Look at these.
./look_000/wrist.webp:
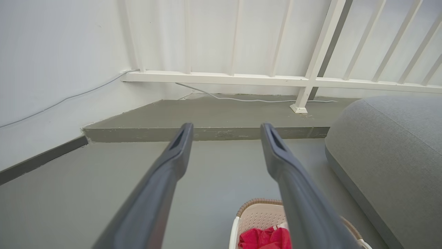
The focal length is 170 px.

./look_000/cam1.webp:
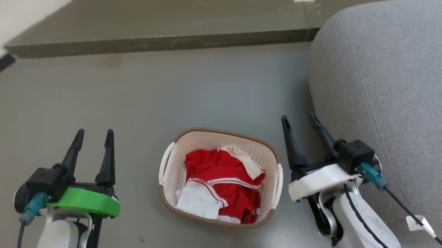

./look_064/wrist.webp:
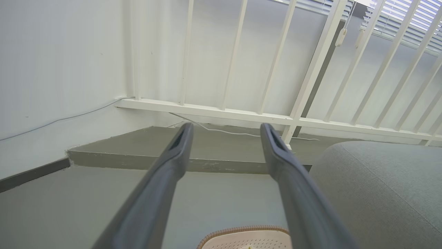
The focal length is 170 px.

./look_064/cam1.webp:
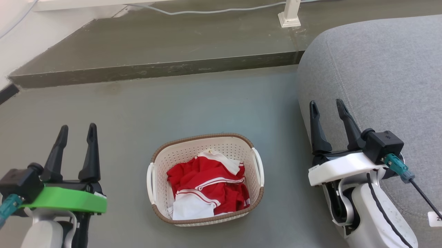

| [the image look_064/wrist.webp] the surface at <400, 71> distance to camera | 0.868m |
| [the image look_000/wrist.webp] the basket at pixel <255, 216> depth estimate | 0.422m |
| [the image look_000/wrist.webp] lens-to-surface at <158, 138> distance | 0.735m |
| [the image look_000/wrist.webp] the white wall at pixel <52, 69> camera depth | 0.511m |
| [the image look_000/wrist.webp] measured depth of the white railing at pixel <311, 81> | 0.804m |
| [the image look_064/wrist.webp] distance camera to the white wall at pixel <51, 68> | 0.504m |
